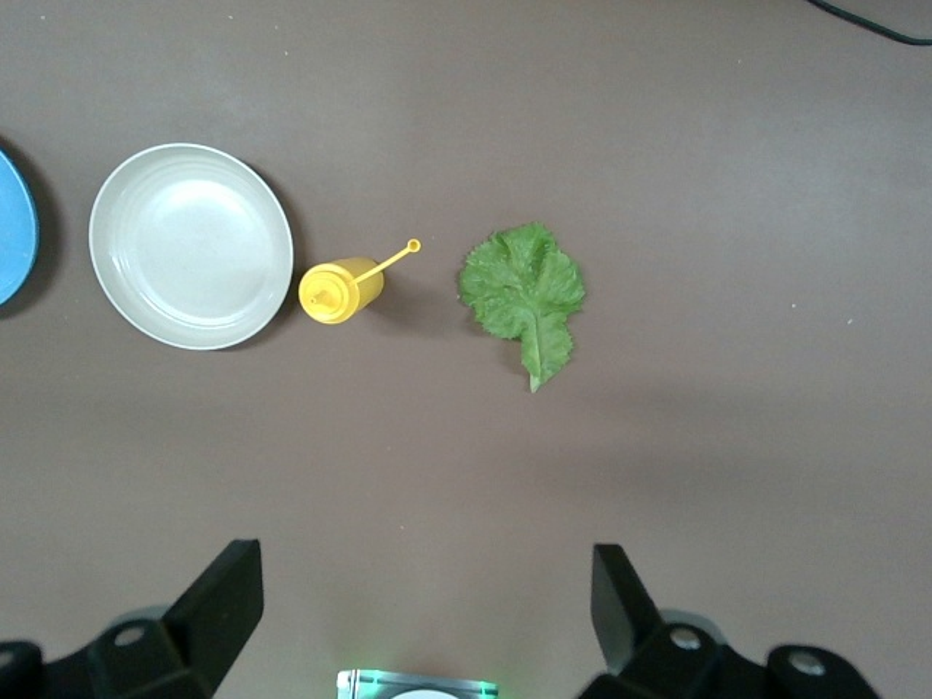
gripper opening for the green lettuce leaf: 0.11 m
deeper object, the green lettuce leaf vs the yellow squeeze bottle: the green lettuce leaf
est. distance the yellow squeeze bottle at (335, 290) to the green lettuce leaf at (522, 287): 0.21 m
